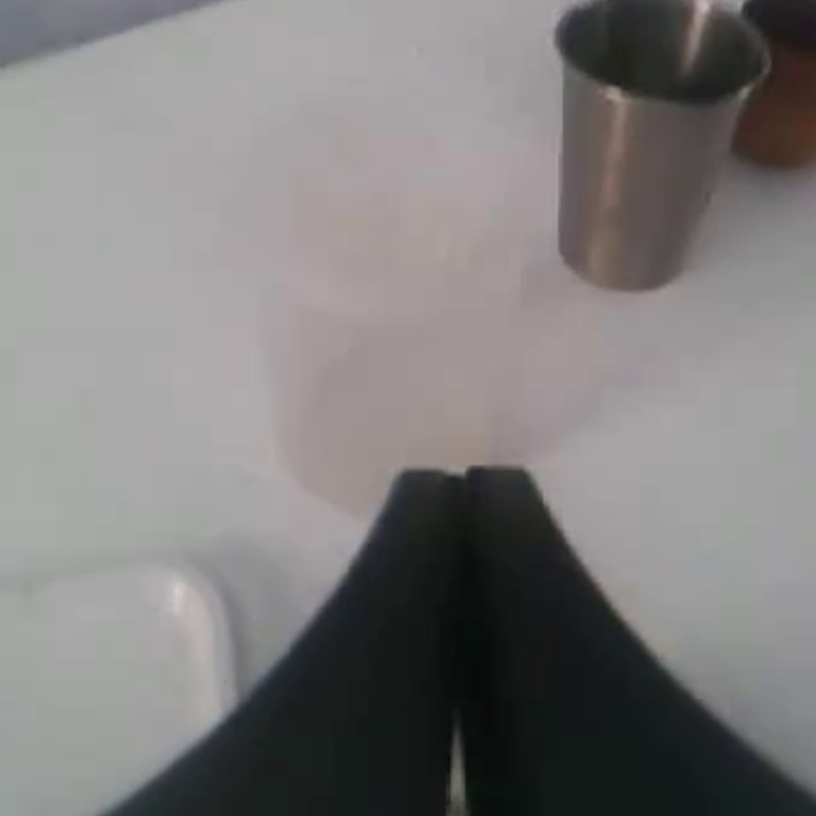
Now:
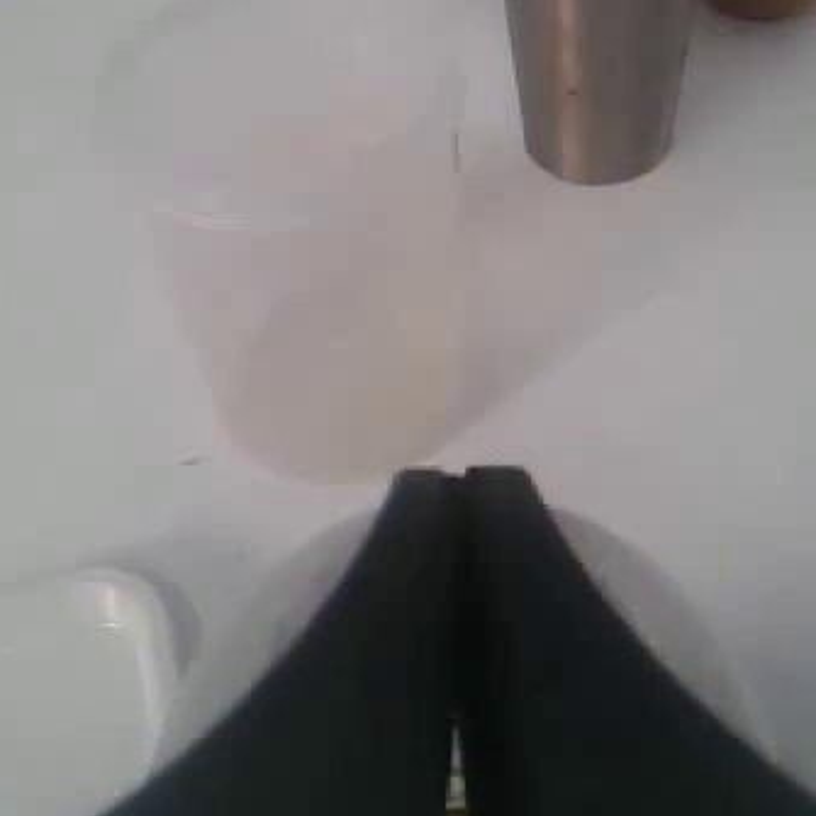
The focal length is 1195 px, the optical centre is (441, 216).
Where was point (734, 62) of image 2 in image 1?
[743, 203]
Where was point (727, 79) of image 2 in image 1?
[735, 218]
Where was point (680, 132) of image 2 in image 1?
[690, 259]
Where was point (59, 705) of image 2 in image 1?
[127, 672]
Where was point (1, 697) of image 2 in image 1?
[78, 659]
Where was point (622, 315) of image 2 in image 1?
[624, 413]
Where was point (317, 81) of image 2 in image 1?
[414, 189]
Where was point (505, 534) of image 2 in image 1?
on the gripper
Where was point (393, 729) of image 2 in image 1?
on the gripper
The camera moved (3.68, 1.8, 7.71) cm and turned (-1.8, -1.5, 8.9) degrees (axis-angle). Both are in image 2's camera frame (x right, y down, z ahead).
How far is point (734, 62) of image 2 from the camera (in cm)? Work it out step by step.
In image 1: (743, 203)
Lens distortion: small
Corrected for the turn = (743, 203) rotated by (1.8, 1.5, -8.9) degrees = (768, 116)
Parallax in y = 116 - 62 = 54 px
Pixels from centre = 116 - 216 = -100 px
Depth = (focal length × move down - pixels from centre × move ahead) / parallax = (1195 × 1.8 - (-100) × 7.71) / 54 = (2151 - (-771)) / 54 = 2922 / 54 = 54.1 cm
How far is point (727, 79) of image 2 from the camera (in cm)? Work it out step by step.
In image 1: (735, 218)
Lens distortion: small
Corrected for the turn = (735, 218) rotated by (1.8, 1.5, -8.9) degrees = (762, 132)
Parallax in y = 132 - 79 = 53 px
Pixels from centre = 132 - 216 = -84 px
Depth = (focal length × move down - pixels from centre × move ahead) / parallax = (1195 × 1.8 - (-84) × 7.71) / 53 = (2151 - (-647.64)) / 53 = 2798.64 / 53 = 52.8 cm
